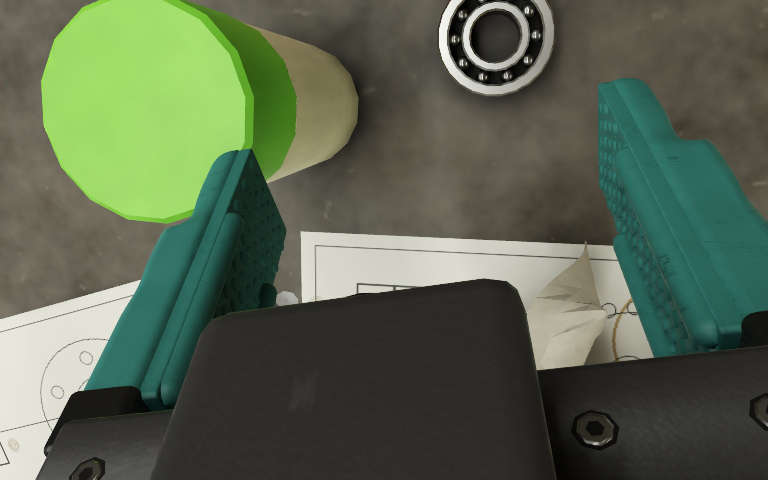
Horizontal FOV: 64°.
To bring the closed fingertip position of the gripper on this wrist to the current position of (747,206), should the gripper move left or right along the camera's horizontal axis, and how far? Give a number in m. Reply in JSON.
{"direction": "right", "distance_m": 0.048}

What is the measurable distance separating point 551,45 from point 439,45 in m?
0.058

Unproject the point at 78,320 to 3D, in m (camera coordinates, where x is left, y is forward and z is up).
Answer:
(0.208, 0.419, -0.055)

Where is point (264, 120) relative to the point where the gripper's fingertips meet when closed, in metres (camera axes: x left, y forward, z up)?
(0.049, 0.042, 0.019)

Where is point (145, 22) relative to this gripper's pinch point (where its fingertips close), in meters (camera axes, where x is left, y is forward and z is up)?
(0.083, 0.029, 0.046)

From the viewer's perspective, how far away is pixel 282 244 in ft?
0.541

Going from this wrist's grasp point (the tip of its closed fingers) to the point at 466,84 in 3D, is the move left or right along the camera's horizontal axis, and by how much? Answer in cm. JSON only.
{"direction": "right", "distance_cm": 3.4}

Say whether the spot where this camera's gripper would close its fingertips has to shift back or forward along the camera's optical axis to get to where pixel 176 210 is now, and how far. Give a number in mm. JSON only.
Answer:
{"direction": "forward", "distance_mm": 41}

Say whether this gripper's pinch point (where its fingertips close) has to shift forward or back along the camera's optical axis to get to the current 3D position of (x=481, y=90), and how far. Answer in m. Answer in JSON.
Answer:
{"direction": "forward", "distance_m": 0.175}

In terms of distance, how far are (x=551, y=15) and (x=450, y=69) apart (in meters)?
0.058

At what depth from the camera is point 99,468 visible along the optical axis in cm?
7.7

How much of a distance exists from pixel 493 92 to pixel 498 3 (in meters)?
0.045

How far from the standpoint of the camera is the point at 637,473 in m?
0.061

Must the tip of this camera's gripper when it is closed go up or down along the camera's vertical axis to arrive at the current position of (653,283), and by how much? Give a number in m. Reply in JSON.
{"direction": "down", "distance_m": 0.027}

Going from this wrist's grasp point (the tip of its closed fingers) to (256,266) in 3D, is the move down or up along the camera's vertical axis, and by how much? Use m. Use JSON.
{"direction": "down", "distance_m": 0.026}

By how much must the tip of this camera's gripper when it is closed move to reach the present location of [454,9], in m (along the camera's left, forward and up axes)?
(-0.026, 0.168, 0.102)

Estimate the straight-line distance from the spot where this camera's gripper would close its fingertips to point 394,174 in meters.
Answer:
0.210

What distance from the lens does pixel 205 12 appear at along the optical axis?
0.622ft

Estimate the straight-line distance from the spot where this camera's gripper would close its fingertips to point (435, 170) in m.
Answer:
0.207

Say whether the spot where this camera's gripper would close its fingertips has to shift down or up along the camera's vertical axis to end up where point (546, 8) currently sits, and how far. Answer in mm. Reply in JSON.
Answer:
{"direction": "up", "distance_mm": 100}
